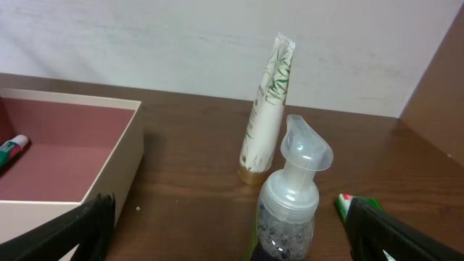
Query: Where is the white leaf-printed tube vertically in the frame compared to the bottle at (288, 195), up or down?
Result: up
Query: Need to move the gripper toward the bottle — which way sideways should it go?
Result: right
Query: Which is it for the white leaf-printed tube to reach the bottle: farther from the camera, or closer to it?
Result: closer
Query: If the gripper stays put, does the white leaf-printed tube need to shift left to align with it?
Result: yes
